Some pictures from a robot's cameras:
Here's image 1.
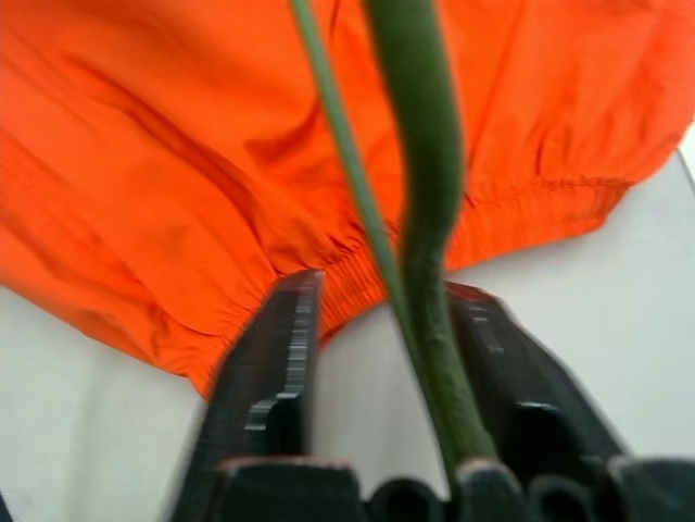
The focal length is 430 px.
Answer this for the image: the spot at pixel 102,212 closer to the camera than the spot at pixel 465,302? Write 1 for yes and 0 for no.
0
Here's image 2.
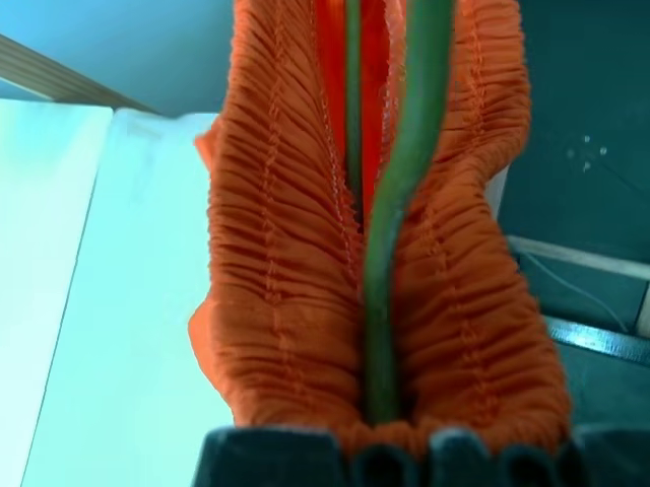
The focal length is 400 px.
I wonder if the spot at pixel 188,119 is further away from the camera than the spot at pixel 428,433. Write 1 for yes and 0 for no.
1
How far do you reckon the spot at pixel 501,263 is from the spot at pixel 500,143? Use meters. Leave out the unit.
0.037
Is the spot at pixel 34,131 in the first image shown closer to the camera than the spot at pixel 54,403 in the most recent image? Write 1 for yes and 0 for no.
1
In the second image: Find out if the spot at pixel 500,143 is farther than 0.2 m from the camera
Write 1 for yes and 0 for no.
0
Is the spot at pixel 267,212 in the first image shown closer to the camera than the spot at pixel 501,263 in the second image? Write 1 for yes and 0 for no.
0
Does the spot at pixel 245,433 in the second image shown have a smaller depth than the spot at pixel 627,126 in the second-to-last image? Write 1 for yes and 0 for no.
1
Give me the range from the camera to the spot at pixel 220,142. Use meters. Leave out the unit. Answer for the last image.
0.104
